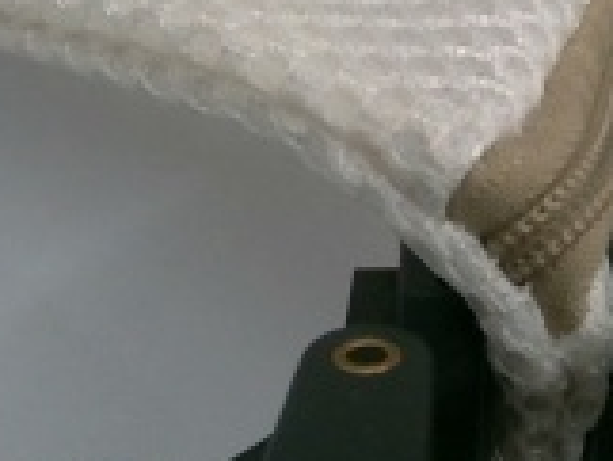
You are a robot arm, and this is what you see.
Between the surface at (348,440) and the surface at (279,283), the distance is 0.069m.
Depth comparison of the surface at (348,440) and the surface at (112,24): the farther is the surface at (112,24).
From where the picture was taken, the surface at (279,283) is about 0.129m away.
The camera is separated from the surface at (291,401) by 0.066m.
